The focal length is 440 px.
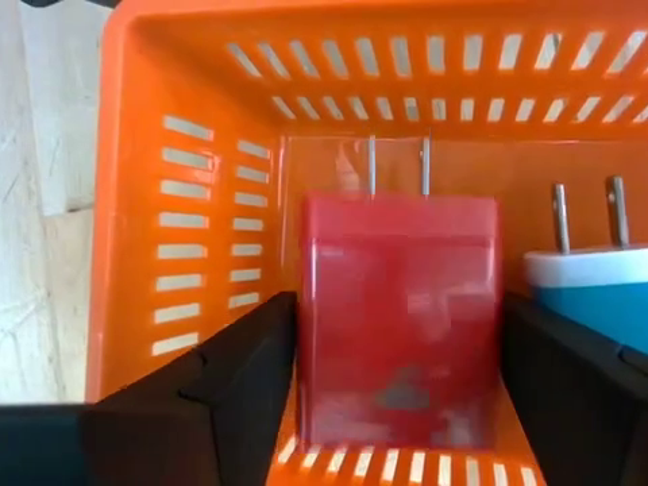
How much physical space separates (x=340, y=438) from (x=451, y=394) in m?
0.025

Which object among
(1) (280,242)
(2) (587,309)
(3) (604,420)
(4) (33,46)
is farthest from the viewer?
(4) (33,46)

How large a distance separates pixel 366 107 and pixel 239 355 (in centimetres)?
7.0

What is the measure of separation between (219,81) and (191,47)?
0.043 feet

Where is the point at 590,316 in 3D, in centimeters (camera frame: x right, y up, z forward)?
(5.5, -1.5, 8.6)

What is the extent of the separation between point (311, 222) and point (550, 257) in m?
0.051

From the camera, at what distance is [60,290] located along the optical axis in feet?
0.544

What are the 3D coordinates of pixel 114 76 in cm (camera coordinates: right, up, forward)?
(-4.0, 3.2, 8.8)

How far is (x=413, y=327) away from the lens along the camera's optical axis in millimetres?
92

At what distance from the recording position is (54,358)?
0.167m

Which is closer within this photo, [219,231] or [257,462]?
[257,462]

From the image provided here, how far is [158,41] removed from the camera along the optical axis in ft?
0.294

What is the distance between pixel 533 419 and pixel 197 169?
91 millimetres

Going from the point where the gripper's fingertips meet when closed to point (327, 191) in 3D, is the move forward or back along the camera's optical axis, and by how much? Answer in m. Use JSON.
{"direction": "forward", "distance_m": 0.026}

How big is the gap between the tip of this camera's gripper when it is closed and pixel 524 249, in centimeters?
4.0

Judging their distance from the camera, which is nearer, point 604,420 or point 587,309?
point 604,420

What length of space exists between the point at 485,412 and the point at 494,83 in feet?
0.231

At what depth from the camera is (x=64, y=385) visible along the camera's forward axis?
0.165 meters

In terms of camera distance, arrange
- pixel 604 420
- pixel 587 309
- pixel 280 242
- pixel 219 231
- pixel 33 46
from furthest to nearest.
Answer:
pixel 33 46, pixel 280 242, pixel 219 231, pixel 587 309, pixel 604 420

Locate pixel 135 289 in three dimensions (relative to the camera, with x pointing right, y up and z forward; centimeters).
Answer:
(-3.8, -0.9, 9.3)

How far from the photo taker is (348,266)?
0.309ft

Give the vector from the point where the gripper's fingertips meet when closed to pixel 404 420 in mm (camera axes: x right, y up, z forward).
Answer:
(-3, -19, -16)

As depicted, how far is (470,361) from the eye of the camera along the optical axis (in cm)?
9.0

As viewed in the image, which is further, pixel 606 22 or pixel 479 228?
pixel 479 228

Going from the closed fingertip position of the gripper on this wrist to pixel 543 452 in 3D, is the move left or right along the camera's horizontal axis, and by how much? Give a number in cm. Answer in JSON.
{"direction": "right", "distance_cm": 2.2}

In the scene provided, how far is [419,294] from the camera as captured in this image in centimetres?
9.2

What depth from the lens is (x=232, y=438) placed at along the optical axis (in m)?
0.067
